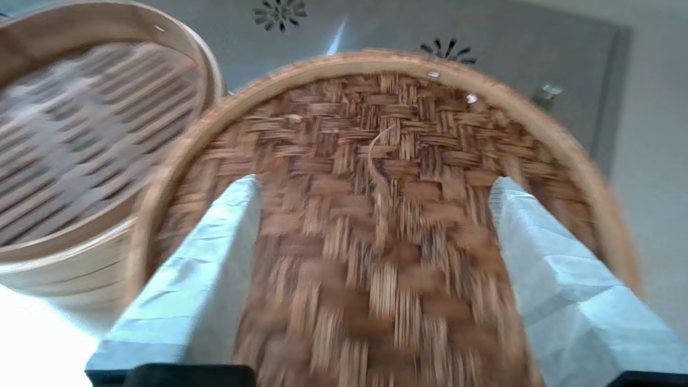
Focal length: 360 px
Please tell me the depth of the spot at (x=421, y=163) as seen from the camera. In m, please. I'd say 0.227 metres.
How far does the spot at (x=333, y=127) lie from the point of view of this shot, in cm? The spot at (x=333, y=127) sits about 24.9 centimetres away.
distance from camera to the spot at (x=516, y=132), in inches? Roughly 9.3 inches from the viewpoint.
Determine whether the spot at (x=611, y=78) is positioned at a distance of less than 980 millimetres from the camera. yes
